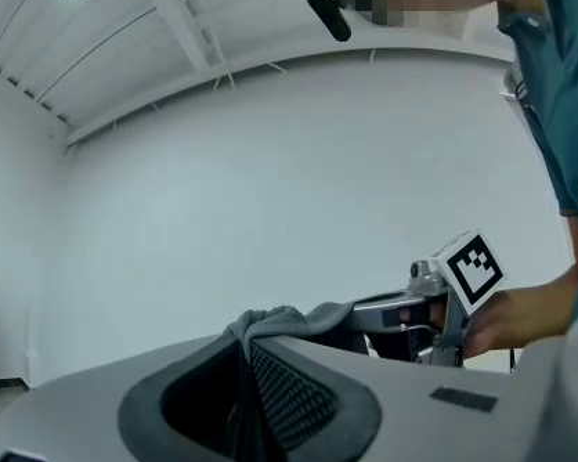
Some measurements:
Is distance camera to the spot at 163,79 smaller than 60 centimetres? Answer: Nope
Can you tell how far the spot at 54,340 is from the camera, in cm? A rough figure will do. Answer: Approx. 89 centimetres
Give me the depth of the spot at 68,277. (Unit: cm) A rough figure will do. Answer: Approx. 104 centimetres
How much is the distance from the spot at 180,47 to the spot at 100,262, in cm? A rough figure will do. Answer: Approx. 167 centimetres
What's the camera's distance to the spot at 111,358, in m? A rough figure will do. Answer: Approx. 0.84 metres
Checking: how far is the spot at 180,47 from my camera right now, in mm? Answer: Approx. 1074 millimetres
